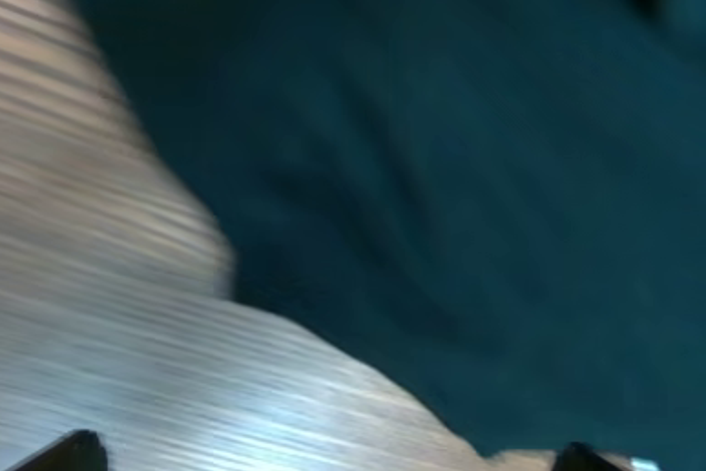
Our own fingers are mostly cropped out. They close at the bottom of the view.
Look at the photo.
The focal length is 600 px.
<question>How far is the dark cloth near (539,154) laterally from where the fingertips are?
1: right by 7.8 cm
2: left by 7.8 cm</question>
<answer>1</answer>
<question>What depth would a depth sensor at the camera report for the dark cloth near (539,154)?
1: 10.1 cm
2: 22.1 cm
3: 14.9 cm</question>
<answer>2</answer>
